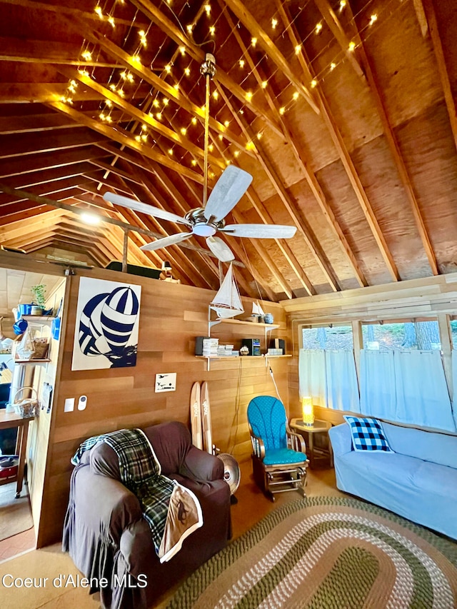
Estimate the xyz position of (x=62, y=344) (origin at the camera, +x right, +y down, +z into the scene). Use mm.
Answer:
(-1640, 395, 2504)

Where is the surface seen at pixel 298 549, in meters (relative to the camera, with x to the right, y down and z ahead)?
(0.64, 2.25, 2.33)

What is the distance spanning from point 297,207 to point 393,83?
4.78ft

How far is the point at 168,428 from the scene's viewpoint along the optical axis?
9.51 feet

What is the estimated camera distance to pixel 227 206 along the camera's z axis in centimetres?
169

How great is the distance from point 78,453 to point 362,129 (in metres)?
4.28

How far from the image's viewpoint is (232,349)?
4016mm

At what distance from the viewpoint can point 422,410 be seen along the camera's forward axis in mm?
3424

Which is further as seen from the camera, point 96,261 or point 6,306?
point 96,261

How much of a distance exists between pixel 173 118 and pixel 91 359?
316cm

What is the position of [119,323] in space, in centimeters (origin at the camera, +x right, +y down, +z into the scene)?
(-124, 22, 288)

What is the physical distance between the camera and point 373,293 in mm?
3934

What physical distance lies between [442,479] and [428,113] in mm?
3642

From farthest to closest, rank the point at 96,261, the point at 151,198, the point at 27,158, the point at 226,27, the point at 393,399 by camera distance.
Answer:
1. the point at 96,261
2. the point at 151,198
3. the point at 393,399
4. the point at 27,158
5. the point at 226,27

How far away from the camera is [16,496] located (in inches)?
120

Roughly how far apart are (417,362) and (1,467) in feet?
18.2

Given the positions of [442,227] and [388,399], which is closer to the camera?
[442,227]

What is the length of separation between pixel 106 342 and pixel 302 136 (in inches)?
125

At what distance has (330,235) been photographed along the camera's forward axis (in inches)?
141

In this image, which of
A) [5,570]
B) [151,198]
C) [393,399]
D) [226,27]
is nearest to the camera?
[5,570]

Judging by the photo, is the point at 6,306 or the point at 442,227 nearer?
the point at 442,227

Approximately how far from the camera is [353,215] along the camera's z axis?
128 inches

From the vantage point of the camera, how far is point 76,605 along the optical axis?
1.80 meters
